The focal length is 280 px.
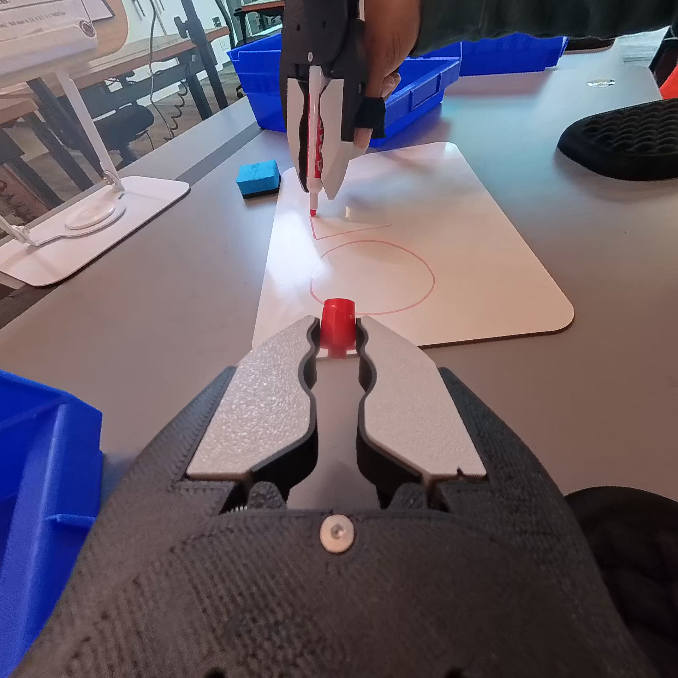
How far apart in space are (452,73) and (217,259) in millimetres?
456

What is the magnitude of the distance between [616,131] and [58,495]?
0.537 metres

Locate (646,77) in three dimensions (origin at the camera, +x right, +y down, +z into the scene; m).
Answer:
(0.461, -0.392, 0.426)

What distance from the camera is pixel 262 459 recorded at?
0.217 ft

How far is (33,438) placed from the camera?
15.0 centimetres

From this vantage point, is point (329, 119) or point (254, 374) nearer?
point (254, 374)

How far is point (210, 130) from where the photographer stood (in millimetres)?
554

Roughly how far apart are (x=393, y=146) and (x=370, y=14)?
0.618ft

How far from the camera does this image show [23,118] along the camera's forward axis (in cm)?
127.8

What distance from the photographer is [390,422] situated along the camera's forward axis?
0.076 meters

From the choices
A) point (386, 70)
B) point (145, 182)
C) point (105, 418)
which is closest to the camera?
point (105, 418)

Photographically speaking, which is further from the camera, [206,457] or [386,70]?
[386,70]

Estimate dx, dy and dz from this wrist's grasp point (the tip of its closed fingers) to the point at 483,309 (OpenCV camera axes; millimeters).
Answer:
(107, -13, 66)

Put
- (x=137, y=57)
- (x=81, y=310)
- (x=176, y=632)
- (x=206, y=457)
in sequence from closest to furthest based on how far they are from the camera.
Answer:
1. (x=176, y=632)
2. (x=206, y=457)
3. (x=81, y=310)
4. (x=137, y=57)

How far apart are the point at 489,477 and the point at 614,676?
0.029 m

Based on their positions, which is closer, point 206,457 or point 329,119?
point 206,457

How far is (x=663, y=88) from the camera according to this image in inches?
19.84

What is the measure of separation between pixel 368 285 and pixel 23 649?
0.246m

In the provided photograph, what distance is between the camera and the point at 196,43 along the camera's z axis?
64.1 cm

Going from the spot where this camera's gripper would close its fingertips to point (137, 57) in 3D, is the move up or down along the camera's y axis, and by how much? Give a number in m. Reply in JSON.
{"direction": "up", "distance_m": 1.376}

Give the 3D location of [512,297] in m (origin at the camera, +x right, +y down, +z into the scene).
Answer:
(0.130, -0.031, 0.213)

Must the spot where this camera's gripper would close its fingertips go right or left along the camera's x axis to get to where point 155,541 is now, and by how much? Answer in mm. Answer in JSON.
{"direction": "left", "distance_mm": 33}

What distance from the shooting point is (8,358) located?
24.8 cm

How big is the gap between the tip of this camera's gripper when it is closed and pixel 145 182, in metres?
0.474

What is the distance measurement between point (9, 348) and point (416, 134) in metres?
0.538

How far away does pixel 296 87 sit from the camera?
258mm

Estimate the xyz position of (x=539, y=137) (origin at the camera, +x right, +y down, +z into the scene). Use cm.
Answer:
(25.3, -25.4, 35.9)
